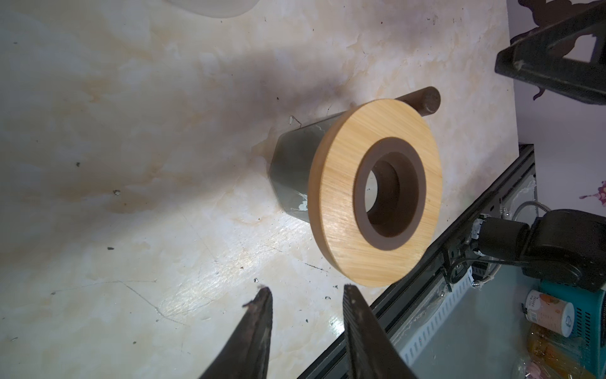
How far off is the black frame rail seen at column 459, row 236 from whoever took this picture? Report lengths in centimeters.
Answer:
35.0 centimeters
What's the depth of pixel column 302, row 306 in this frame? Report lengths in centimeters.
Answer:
22.2 centimeters
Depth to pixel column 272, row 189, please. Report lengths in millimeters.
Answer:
198 millimeters
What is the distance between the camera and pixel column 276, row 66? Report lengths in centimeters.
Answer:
19.5 centimeters
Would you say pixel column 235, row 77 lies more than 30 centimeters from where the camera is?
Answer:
nope
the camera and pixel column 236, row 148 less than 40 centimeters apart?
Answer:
yep
